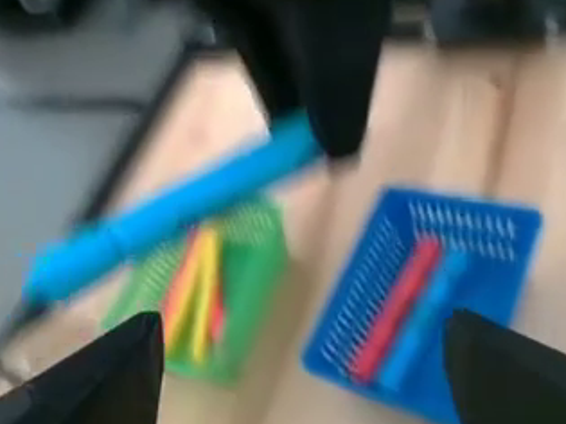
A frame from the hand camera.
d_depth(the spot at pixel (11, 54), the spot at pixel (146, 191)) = 260 cm
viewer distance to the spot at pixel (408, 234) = 45 cm
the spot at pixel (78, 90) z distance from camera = 273 cm
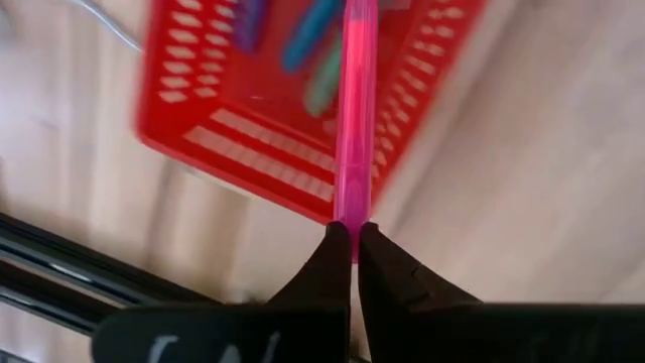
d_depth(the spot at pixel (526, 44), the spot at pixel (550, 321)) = 12 cm
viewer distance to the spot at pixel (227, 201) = 22 cm
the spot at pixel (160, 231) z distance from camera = 24 cm
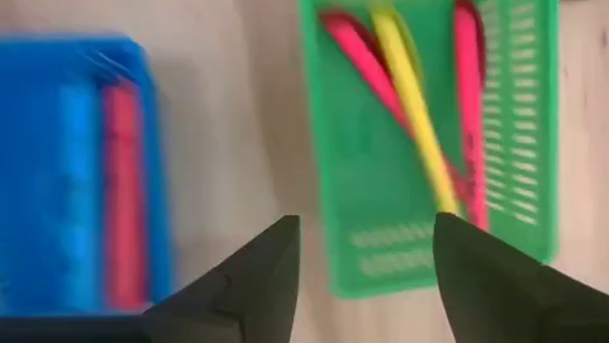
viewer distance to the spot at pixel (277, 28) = 22 cm
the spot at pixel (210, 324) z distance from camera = 5 cm
